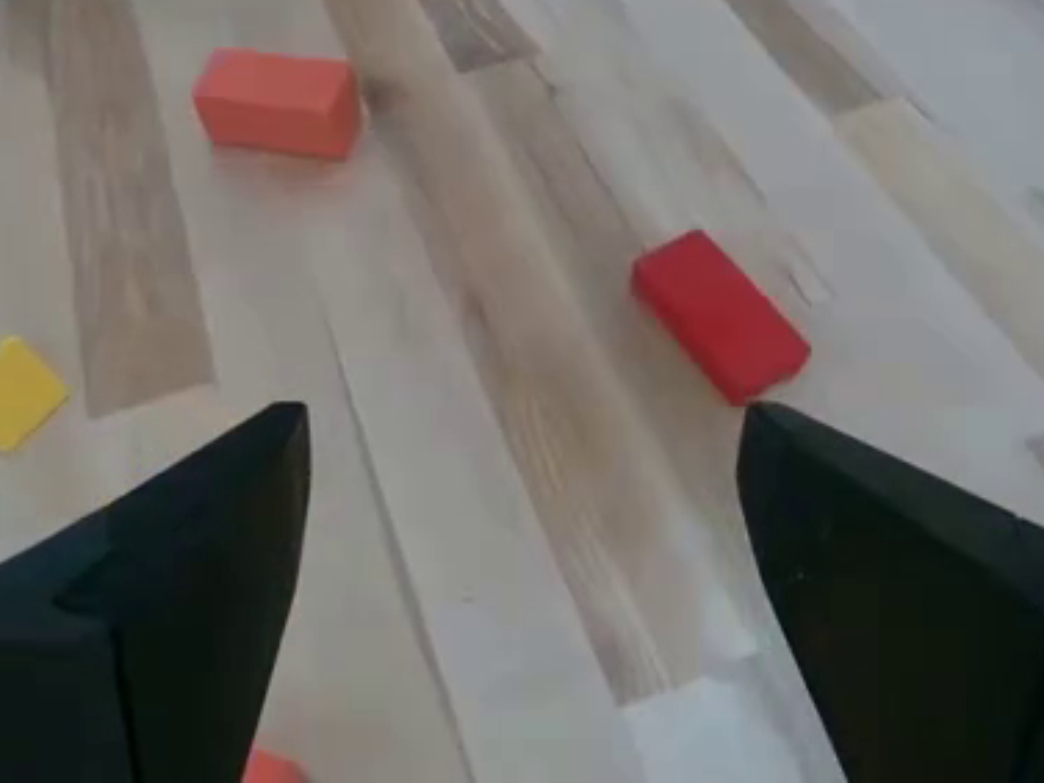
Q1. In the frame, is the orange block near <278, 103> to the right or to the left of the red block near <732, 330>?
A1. left

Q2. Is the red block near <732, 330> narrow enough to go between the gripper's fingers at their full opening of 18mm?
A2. no

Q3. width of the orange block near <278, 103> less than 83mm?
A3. yes

